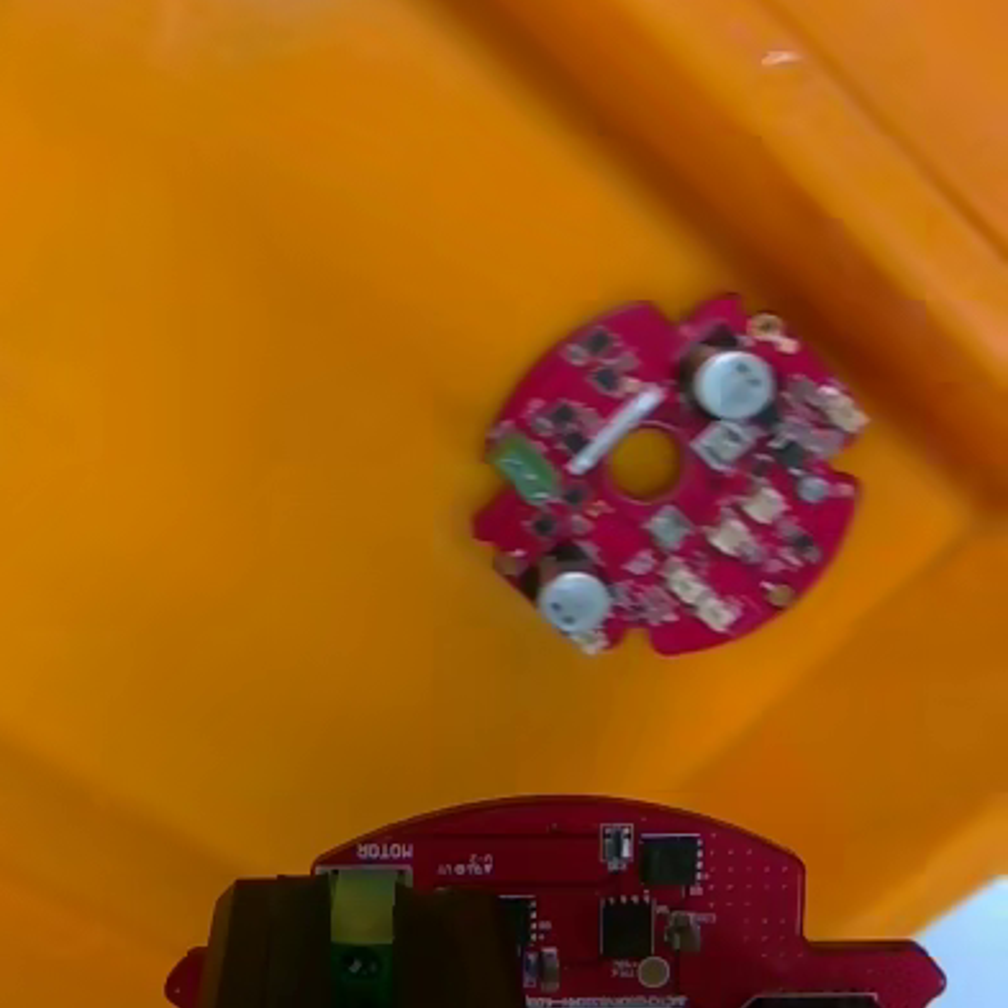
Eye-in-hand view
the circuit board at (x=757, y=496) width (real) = 3.5 inches
